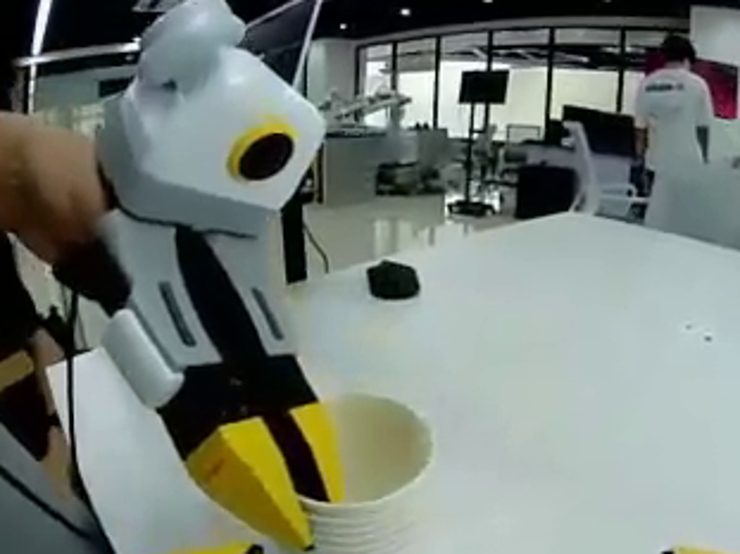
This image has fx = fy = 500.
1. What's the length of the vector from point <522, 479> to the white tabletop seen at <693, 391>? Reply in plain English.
Going straight from point <522, 479> to the white tabletop seen at <693, 391> covers 22.2 cm.
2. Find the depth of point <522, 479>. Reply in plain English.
The range from the camera to point <522, 479> is 31.2 cm.
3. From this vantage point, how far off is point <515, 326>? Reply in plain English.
The camera depth at point <515, 326> is 55.1 cm.
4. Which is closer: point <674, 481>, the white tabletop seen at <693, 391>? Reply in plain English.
Between point <674, 481> and the white tabletop seen at <693, 391>, the one closer to the camera is point <674, 481>.
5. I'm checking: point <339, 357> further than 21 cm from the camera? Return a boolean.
true
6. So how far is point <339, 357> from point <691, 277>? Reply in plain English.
The actual distance between point <339, 357> and point <691, 277> is close to 62.0 cm.
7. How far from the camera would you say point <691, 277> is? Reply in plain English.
In this image, the depth of point <691, 277> is roughly 72.4 cm.
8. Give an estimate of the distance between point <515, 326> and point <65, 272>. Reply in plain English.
Taking depth into account, point <515, 326> and point <65, 272> are 47.4 cm apart.
